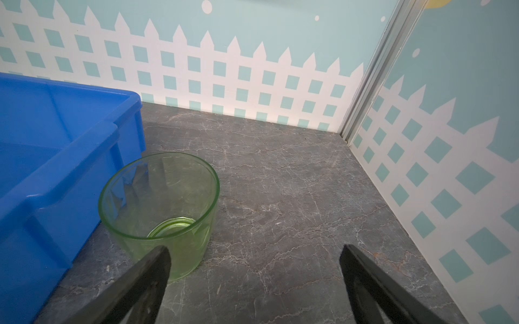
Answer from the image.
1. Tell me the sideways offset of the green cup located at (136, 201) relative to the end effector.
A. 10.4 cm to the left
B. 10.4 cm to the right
A. 10.4 cm to the left
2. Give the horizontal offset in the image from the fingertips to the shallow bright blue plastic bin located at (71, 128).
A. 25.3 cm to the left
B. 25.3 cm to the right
A. 25.3 cm to the left
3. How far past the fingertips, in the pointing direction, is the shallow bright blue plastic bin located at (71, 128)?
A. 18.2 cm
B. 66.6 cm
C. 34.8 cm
A. 18.2 cm
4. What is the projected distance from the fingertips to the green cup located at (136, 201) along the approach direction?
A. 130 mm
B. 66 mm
B. 66 mm
